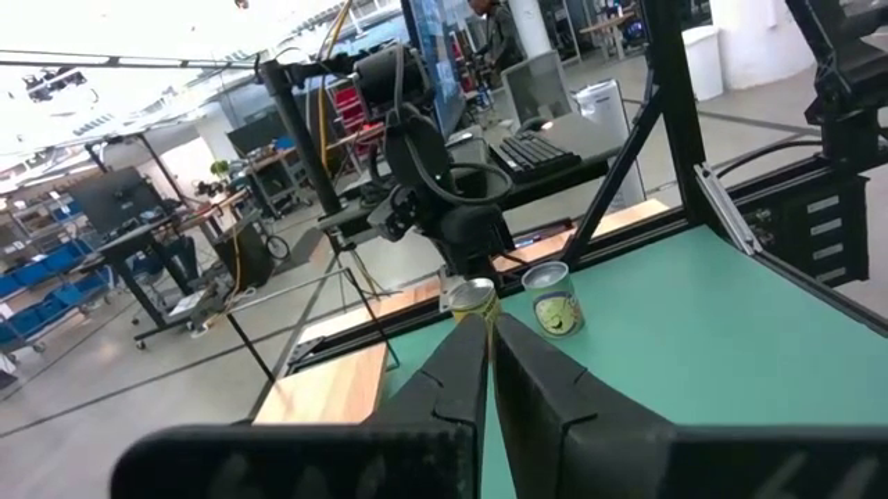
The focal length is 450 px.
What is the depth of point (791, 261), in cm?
70.9
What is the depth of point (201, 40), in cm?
452.2
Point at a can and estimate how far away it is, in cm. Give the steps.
Pixel: (547, 283)
Edge pixels: (541, 264), (565, 336)
Span in pixels = √((565 − 541)² + (336 − 264)²) = 76 px
Actual span ≈ 10.1 cm
Distance = focal length × actual span ÷ span in pixels = 450 × 10.1 ÷ 76 = 59.8 cm
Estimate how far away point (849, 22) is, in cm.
59.9
